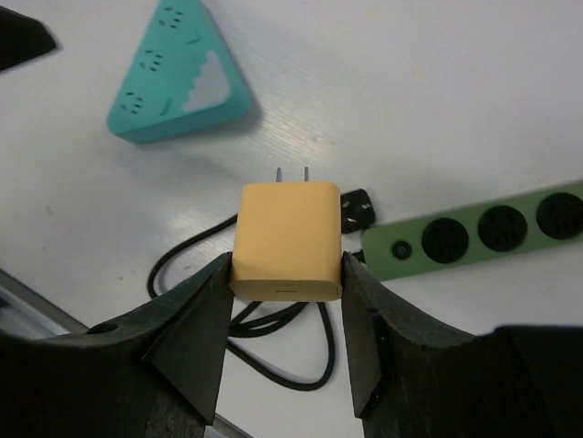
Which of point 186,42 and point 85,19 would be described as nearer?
point 186,42

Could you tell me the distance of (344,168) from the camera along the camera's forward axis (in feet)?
1.085

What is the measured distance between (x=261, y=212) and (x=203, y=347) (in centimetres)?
5.8

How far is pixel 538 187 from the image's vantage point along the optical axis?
30.2cm

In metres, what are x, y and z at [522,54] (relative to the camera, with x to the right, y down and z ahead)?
(0.199, -0.142, 0.303)

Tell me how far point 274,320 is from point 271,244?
0.193 m

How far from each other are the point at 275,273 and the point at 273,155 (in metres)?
0.226

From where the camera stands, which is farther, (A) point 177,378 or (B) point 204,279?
(B) point 204,279

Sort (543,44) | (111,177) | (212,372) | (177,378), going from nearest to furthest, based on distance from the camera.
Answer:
(177,378), (212,372), (543,44), (111,177)

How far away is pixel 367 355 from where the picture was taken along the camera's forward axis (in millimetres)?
82

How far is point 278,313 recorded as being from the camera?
31.2 cm

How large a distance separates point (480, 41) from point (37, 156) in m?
0.451

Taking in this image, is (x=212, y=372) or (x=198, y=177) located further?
(x=198, y=177)

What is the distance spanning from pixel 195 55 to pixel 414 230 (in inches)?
9.31

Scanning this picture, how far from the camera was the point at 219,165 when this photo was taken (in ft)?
1.151

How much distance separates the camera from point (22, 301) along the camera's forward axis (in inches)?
15.15

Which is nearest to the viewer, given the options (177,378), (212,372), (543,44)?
(177,378)

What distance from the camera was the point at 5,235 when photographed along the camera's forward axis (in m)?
0.393

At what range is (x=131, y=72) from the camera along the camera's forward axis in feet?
1.090

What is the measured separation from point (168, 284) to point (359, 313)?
0.994 feet

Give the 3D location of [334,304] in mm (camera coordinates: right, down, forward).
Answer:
(39, 78, 333)

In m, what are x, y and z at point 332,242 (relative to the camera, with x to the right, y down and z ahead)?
(0.015, 0.009, 0.134)

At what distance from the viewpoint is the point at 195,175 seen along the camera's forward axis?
13.98 inches
